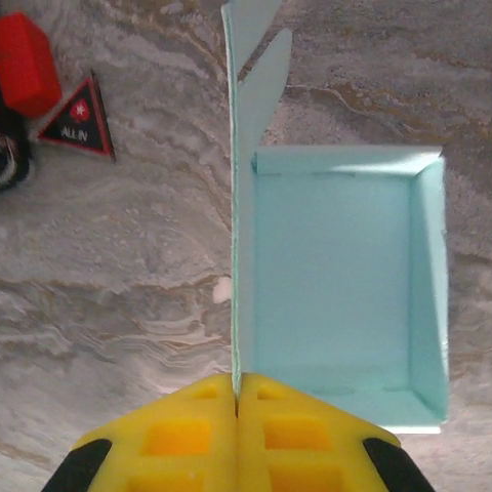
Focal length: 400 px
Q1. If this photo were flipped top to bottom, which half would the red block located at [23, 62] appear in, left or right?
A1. left

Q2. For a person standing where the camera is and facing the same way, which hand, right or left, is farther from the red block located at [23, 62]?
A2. right

